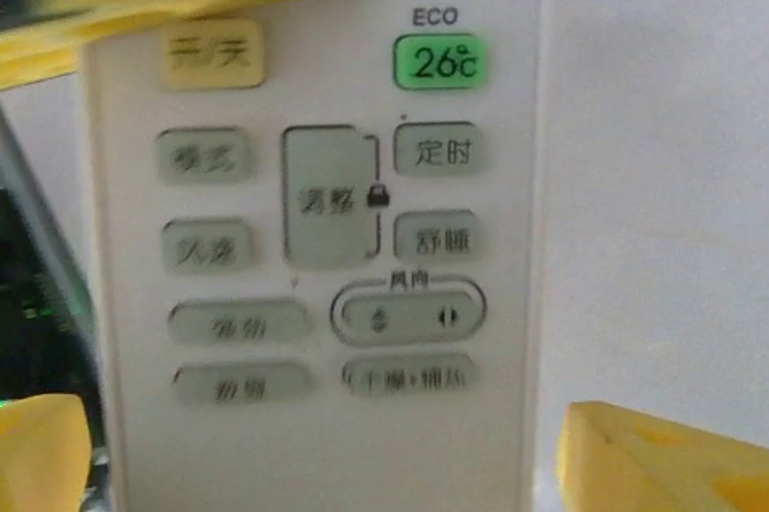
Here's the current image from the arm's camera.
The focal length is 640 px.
- how far do my fingers have to go to hit the green button, each way
Answer in a sentence.
- Head 1.2 centimetres to the right, 5.5 centimetres up and 0.1 centimetres back.
- How far is it from the fingertips to the remote control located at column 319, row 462? Tell me briefly.
- Around 1.9 centimetres to the remote control.
